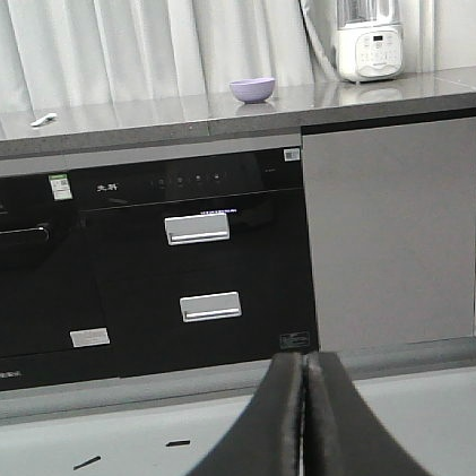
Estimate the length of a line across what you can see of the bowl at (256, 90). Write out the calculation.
Physical size ≈ 11.3 cm
Edges: (233, 93), (273, 88)
Apparent size = √((273 − 233)² + (93 − 88)²) = 40 px
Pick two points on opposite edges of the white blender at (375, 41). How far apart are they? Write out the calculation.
Physical size ≈ 20.7 cm
Edges: (337, 41), (401, 41)
Apparent size = 401 − 337 = 64 px
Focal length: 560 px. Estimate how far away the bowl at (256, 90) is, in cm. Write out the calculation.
Distance from the camera = focal length × physical size / apparent size = 560 × 11.3 / 40 = 158.2 cm
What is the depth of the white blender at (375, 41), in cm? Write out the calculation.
Distance from the camera = focal length × physical size / apparent size = 560 × 20.7 / 64 = 181.1 cm
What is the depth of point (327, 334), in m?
1.60
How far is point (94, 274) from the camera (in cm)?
152.5
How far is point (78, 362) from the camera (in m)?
1.62
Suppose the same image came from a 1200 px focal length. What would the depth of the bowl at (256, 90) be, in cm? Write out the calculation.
Distance from the camera = focal length × physical size / apparent size = 1200 × 11.3 / 40 = 339.0 cm
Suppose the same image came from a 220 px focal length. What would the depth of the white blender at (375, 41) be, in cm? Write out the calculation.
Distance from the camera = focal length × physical size / apparent size = 220 × 20.7 / 64 = 71.2 cm
